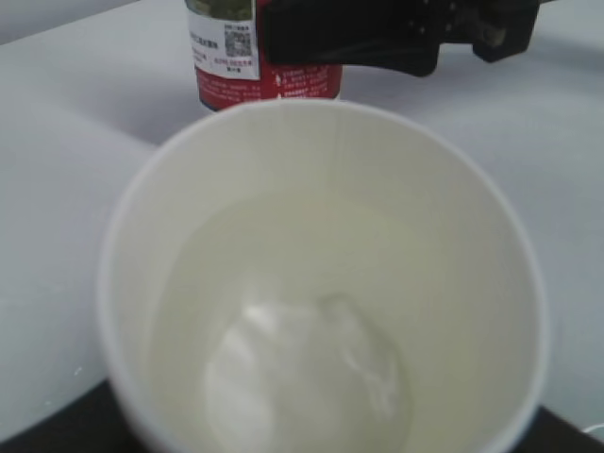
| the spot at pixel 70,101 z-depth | 25.1 cm |
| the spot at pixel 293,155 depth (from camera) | 11.3 cm |
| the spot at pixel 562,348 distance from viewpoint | 14.4 cm |
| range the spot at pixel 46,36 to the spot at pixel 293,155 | 29.3 cm |
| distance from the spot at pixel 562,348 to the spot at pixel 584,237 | 6.1 cm |
